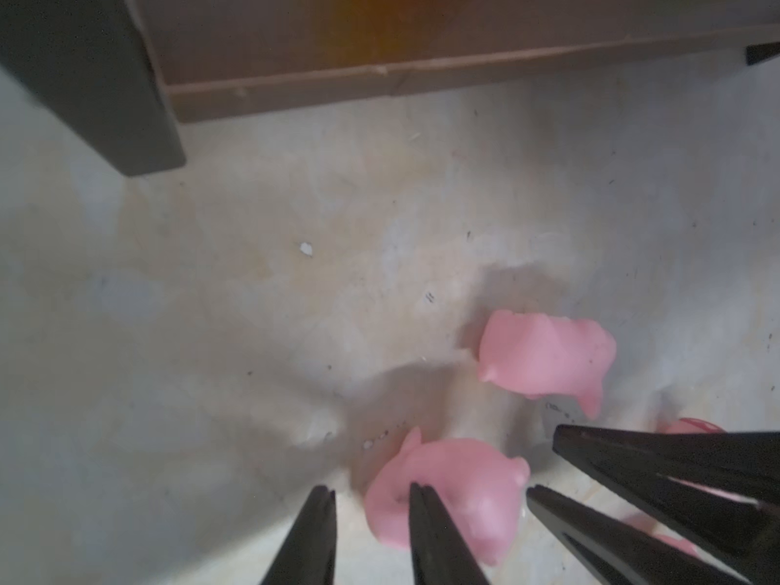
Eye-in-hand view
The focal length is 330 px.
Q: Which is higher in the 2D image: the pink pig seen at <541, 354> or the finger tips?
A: the pink pig seen at <541, 354>
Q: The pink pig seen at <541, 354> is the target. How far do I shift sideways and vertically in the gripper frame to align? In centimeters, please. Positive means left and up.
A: (-5.6, 3.0)
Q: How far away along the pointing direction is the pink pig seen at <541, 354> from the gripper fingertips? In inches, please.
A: 0.8
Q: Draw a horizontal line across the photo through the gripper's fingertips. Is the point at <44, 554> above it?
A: no
